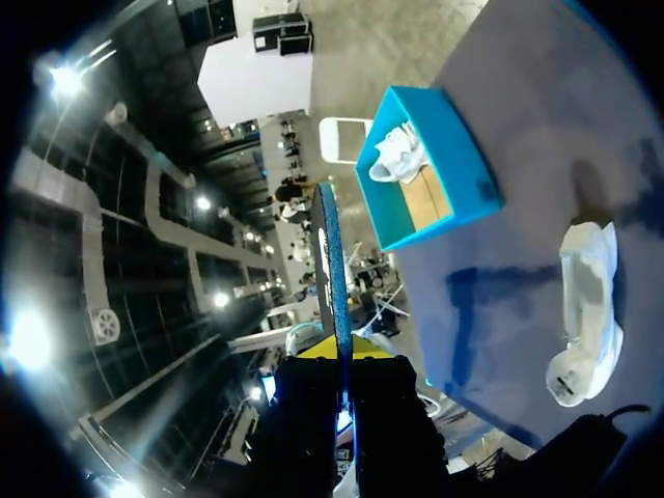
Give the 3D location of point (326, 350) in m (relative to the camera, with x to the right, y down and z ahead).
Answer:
(-0.011, 0.049, 0.106)

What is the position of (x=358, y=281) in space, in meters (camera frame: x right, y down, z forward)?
(0.197, 0.442, 3.619)

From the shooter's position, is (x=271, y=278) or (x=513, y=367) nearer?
(x=513, y=367)

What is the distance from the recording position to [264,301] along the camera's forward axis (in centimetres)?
692.2

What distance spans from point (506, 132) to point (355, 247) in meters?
4.127

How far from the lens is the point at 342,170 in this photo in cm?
402.6

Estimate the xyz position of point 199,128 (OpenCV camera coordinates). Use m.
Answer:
(-4.495, -3.888, 4.716)

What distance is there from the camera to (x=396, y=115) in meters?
0.430

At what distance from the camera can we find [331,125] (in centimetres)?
153.9

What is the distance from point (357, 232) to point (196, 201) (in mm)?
5320

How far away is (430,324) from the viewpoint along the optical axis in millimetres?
763

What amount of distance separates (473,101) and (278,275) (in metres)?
7.549

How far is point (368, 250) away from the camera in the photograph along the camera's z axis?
3.845 meters

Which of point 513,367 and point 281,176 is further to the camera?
point 281,176

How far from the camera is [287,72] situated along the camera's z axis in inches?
147.57

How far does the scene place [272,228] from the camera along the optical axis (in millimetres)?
7385

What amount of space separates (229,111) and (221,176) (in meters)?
2.846

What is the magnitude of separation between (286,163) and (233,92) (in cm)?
310.0

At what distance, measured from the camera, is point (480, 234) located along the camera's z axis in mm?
419

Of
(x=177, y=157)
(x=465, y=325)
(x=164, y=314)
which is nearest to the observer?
(x=465, y=325)

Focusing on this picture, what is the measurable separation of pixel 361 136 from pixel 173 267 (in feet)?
17.624

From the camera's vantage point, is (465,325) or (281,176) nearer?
(465,325)

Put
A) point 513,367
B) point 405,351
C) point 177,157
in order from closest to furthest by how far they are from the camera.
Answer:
point 513,367 < point 405,351 < point 177,157
